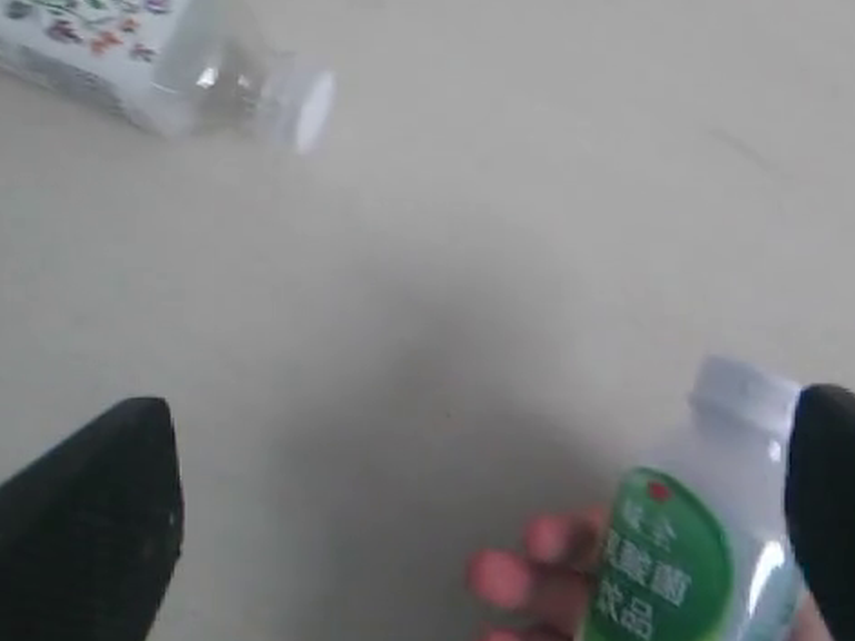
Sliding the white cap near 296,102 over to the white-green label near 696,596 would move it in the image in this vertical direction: down.
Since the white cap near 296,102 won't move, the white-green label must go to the left in the image to meet it.
